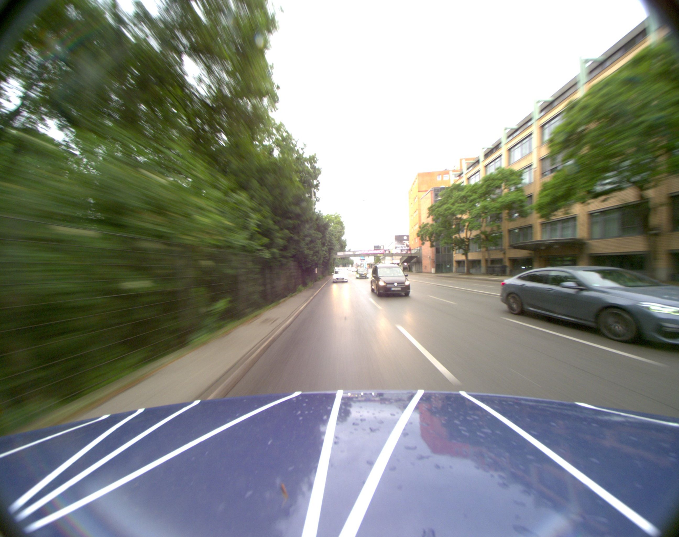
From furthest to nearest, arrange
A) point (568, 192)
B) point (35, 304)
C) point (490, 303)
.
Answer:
point (568, 192) > point (490, 303) > point (35, 304)

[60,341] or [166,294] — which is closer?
[60,341]

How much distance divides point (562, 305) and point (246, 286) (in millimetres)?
8768

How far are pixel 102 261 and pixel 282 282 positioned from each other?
8.05 meters

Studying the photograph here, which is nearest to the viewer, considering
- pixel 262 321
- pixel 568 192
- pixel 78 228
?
pixel 78 228

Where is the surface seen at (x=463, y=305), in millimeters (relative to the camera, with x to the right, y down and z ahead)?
(5073, 1426, 9890)

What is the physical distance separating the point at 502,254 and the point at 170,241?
44.0 metres

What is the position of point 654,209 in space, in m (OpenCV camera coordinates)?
(24.70, -4.80, 18.76)

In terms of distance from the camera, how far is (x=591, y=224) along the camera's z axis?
24145mm

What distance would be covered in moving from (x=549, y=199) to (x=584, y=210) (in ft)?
39.5

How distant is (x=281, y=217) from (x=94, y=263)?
23.4ft

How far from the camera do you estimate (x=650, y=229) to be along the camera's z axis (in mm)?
18588

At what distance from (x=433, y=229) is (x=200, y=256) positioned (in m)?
38.3

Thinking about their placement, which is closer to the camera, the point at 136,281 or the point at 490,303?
the point at 136,281

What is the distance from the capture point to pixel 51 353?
3.16m

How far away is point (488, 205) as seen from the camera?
95.7ft

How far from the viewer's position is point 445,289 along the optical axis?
1661 centimetres

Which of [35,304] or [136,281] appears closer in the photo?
[35,304]

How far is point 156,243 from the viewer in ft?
14.1

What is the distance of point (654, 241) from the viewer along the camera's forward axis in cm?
1888

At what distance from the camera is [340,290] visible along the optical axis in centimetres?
1846

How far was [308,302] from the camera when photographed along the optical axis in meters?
11.5

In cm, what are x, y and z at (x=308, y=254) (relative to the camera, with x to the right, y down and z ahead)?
(-215, -109, 1607)
